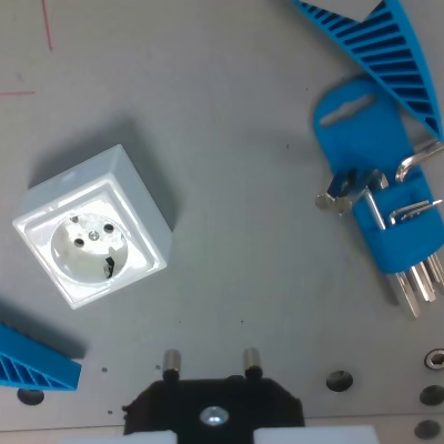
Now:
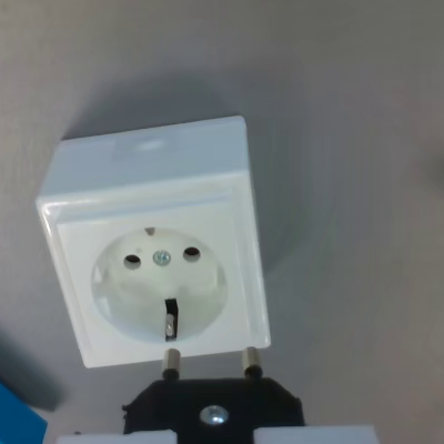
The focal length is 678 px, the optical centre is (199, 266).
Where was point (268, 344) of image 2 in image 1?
[163, 266]
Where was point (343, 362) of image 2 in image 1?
[245, 272]
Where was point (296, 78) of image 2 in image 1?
[139, 113]
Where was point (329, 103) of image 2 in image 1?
[163, 121]
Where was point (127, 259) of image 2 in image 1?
[75, 241]
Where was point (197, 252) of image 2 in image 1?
[111, 226]
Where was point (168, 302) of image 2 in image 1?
[107, 260]
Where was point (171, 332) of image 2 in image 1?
[108, 273]
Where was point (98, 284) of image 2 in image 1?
[59, 258]
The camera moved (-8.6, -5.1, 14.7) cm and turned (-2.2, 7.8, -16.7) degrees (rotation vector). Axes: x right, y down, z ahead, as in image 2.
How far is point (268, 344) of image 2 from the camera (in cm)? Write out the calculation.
Same point in image 1: (163, 266)
Lens distortion: small
Corrected for the turn = (163, 266) rotated by (2.2, -7.8, 16.7) degrees = (76, 216)
Disparity in x = 76 - 268 = -192 px
Pixels from centre = 76 - 199 = -123 px
Depth = (focal length * move right - pixels from centre * move ahead) / disparity = (678 * (-8.6) - (-123) * 14.7) / (-192) = (-5830.8 - (-1808.1)) / (-192) = -4022.7 / (-192) = 21.0 cm
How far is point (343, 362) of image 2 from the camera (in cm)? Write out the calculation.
Same point in image 1: (245, 272)
Lens distortion: small
Corrected for the turn = (245, 272) rotated by (2.2, -7.8, 16.7) degrees = (154, 246)
Disparity in x = 154 - 343 = -189 px
Pixels from centre = 154 - 199 = -45 px
Depth = (focal length * move right - pixels from centre * move ahead) / disparity = (678 * (-8.6) - (-45) * 14.7) / (-189) = (-5830.8 - (-661.5)) / (-189) = -5169.3 / (-189) = 27.4 cm
